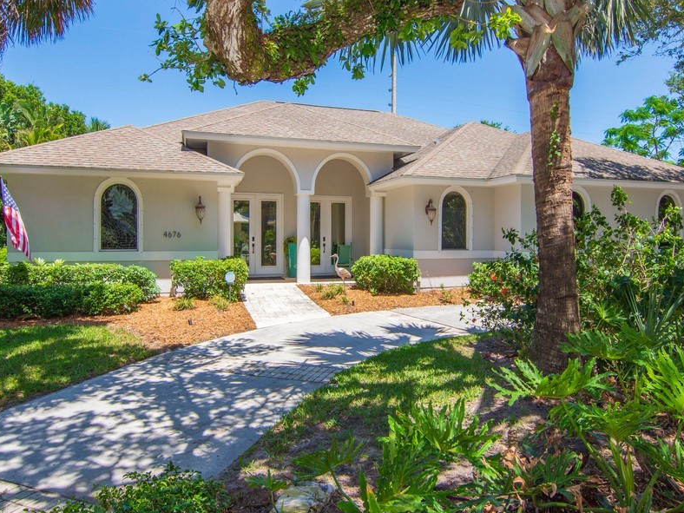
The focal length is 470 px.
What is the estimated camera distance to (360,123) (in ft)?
62.6

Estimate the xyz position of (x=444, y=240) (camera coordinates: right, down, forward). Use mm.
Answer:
(3413, -537, 15710)

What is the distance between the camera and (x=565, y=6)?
16.6 feet

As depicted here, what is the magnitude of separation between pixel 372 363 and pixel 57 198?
35.9ft

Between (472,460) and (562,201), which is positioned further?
(562,201)

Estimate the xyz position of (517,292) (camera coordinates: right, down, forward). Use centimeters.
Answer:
(244, 50, 662)

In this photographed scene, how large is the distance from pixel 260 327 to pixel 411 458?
8.00m

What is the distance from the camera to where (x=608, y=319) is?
5000mm

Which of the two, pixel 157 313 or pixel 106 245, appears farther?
pixel 106 245

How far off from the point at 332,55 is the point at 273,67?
0.77 m

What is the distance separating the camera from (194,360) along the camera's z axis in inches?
302

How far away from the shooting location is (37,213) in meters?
13.2

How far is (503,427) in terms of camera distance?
14.7ft

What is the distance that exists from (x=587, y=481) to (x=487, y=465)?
0.54 meters

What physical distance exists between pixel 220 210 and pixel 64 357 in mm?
7751

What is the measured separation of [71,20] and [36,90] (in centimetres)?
3779

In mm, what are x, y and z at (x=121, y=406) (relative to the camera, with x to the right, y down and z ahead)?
(-2565, 1735, 5590)

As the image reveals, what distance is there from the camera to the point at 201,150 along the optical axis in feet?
52.0

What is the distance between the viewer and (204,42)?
450cm

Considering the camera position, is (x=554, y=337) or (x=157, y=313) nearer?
(x=554, y=337)

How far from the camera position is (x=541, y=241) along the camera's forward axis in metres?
5.32

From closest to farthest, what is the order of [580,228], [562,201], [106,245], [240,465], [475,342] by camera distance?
1. [240,465]
2. [562,201]
3. [580,228]
4. [475,342]
5. [106,245]

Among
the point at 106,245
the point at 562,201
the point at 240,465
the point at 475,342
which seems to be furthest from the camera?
the point at 106,245
